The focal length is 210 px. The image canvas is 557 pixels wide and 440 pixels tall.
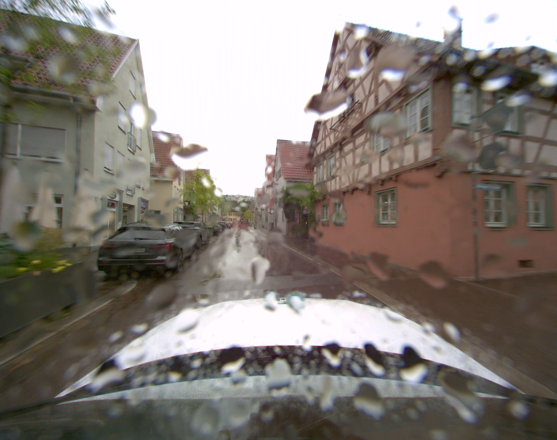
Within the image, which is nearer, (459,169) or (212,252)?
(459,169)

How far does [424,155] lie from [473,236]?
2434 millimetres

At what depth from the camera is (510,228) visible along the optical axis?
5677 millimetres

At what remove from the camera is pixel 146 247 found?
209 inches

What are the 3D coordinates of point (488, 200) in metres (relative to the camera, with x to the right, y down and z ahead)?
(5.75, -0.51, 5.81)

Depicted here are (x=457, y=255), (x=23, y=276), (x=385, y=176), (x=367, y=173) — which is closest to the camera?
(x=23, y=276)

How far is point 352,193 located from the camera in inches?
377

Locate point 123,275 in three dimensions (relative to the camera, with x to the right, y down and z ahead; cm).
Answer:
(-387, 137, 508)

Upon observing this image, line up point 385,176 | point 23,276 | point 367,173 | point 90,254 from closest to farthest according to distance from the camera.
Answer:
point 23,276 → point 90,254 → point 385,176 → point 367,173

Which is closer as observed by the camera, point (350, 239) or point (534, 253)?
point (534, 253)

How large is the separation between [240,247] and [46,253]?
8974 millimetres

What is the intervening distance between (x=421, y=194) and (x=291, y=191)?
44.5 ft

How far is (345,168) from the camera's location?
9.98 m

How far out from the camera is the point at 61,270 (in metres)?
3.35

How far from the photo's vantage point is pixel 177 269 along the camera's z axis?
18.1ft

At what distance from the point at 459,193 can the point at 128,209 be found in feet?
56.8

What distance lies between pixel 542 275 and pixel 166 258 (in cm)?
978

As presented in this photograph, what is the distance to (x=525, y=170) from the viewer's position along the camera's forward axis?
6.02m

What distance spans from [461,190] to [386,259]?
10.1ft

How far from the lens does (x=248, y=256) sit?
8.93 meters

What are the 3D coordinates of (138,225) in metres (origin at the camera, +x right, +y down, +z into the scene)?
(-3.73, 0.18, 5.42)

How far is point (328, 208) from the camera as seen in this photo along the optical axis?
12164 millimetres

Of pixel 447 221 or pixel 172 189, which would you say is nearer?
pixel 447 221
